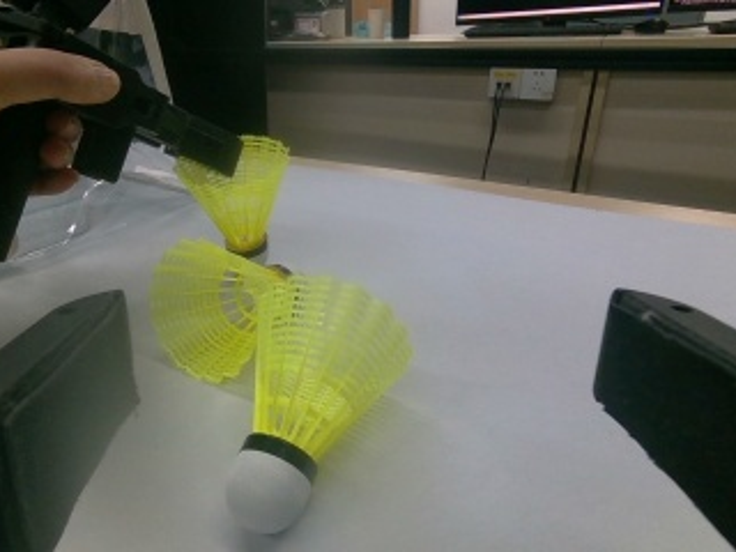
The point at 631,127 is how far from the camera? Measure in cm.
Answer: about 136.3 cm
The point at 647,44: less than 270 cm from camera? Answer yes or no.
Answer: yes
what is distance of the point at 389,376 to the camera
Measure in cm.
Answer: about 18.9 cm
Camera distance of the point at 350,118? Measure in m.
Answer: about 1.727 m
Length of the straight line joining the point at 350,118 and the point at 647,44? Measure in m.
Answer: about 0.864 m
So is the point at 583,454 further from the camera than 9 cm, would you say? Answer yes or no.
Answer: yes
